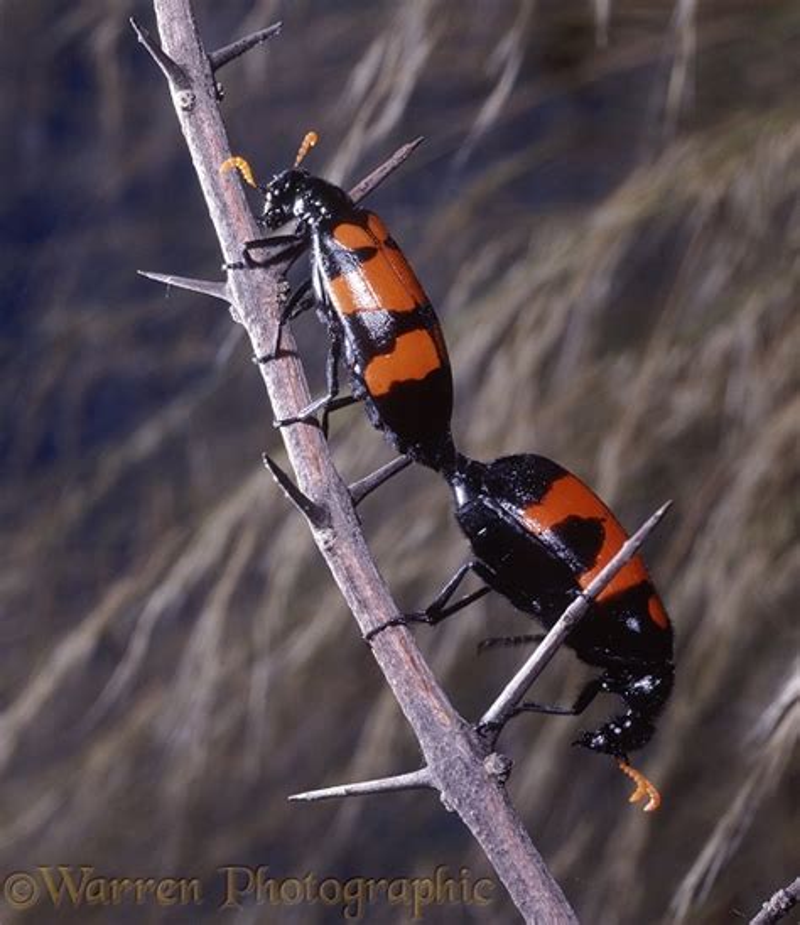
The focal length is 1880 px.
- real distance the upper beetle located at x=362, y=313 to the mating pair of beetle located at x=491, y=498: 17 millimeters
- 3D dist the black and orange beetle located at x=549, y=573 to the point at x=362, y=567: 31 millimeters
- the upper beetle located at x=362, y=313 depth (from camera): 141 millimeters
